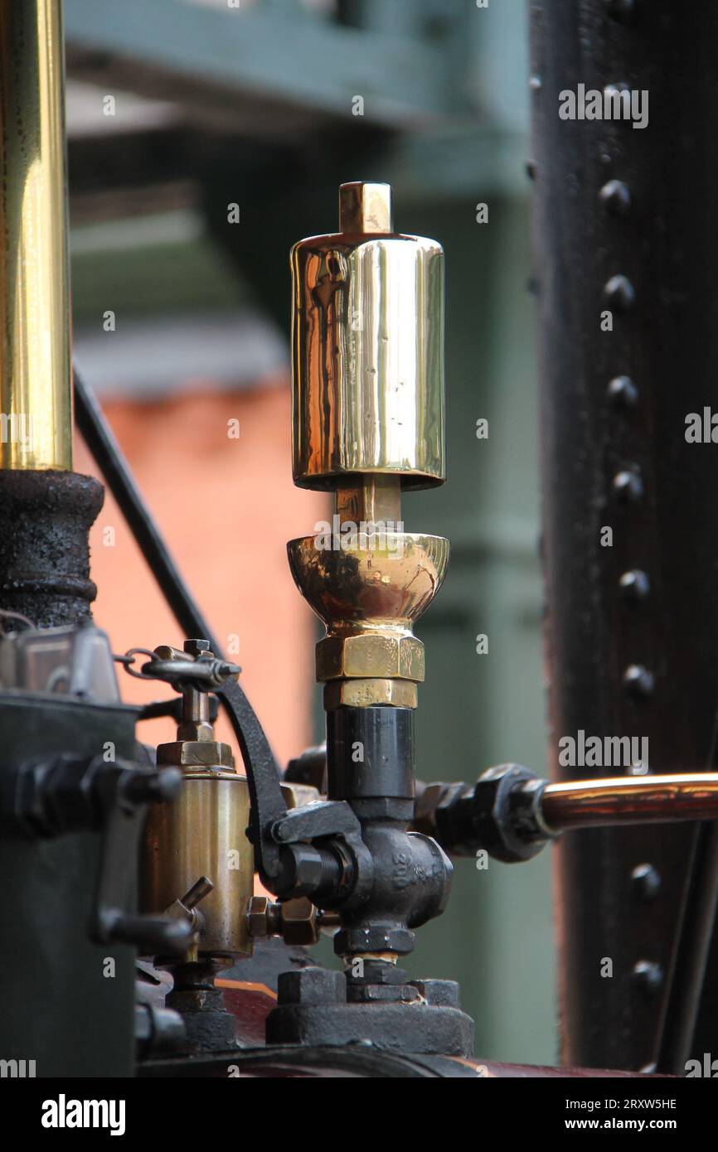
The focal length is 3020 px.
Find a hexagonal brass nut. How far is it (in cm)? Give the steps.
Pixel: (370, 656)
Endpoints: (317, 656), (423, 656)
Apparent span = 423 − 317 = 106 px
Real span ≈ 4.5 cm
Distance from the camera = focal length × real span / apparent span = 3020 × 4.5 / 106 = 128.2 cm
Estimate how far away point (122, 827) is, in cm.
107.1
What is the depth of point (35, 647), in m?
1.126
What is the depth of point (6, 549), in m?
1.255
